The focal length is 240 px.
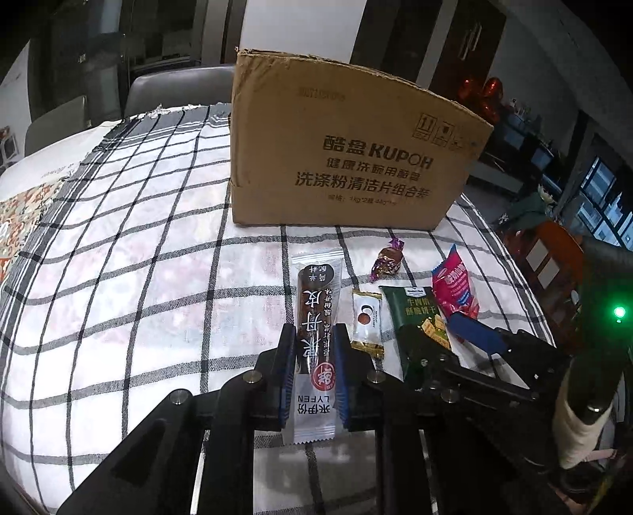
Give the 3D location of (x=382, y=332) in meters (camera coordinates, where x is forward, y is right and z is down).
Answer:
(0.178, 0.053, 0.049)

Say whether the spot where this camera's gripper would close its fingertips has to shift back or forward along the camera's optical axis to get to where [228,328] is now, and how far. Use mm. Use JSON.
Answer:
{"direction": "forward", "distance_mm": 28}

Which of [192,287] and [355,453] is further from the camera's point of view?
[192,287]

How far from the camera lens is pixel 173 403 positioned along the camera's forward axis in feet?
0.20

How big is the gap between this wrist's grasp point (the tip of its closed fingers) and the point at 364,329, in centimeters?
5.3

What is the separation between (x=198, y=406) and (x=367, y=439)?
112 mm

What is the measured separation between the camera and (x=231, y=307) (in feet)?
0.55

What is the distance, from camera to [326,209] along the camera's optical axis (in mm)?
220

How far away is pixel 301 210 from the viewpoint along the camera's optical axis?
0.22m

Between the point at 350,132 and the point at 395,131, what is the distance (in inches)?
1.45

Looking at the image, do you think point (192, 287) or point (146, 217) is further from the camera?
point (146, 217)

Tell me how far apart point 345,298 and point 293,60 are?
17.7 cm

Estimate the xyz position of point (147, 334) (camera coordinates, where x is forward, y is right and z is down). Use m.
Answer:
(0.140, -0.118, 0.047)

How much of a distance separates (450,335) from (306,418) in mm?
150

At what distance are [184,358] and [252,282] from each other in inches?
3.08

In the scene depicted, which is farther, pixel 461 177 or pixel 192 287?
pixel 461 177

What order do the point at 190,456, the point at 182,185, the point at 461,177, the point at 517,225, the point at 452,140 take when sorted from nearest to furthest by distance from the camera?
the point at 190,456, the point at 452,140, the point at 461,177, the point at 182,185, the point at 517,225

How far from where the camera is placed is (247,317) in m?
0.17

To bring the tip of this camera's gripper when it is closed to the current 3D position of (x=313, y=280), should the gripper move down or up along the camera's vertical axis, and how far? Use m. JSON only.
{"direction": "up", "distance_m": 0.029}

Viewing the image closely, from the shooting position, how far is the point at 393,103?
139 mm

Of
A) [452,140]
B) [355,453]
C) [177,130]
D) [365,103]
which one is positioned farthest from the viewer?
[177,130]

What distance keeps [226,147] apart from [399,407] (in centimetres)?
38.0

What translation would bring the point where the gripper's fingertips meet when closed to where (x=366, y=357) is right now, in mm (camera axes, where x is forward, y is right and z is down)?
(-39, 22, 1)

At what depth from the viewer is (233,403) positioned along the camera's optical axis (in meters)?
0.06

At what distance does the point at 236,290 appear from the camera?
17.8 centimetres

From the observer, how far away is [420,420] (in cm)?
6.2

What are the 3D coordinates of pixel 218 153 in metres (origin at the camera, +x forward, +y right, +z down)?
(0.306, -0.137, -0.169)
